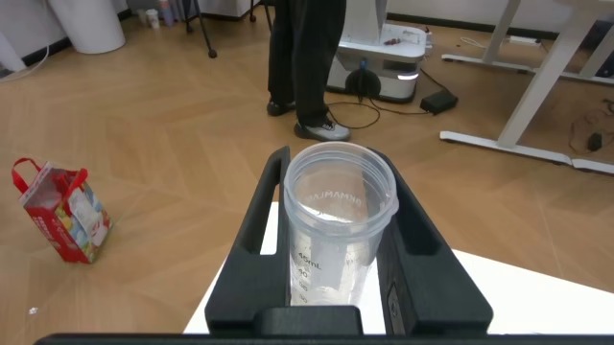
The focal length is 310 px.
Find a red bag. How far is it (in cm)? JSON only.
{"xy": [62, 219], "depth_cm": 90.0}
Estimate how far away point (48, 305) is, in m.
0.96
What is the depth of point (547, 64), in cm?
119.4
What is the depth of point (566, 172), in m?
1.40
